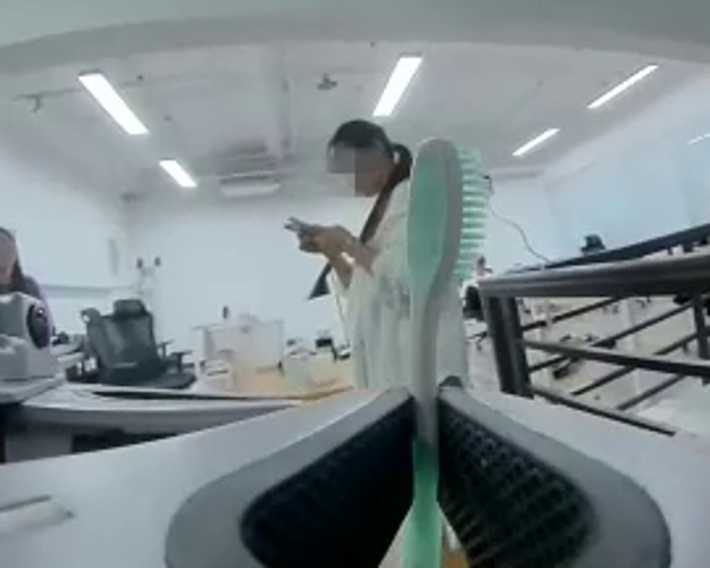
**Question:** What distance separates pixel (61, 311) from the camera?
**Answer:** Looks like 463.4 centimetres.

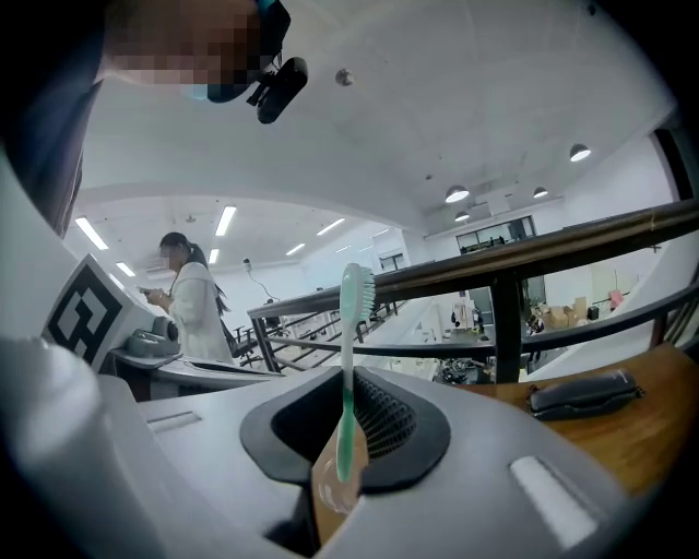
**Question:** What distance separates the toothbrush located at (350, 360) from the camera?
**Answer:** Looks like 10.2 centimetres.

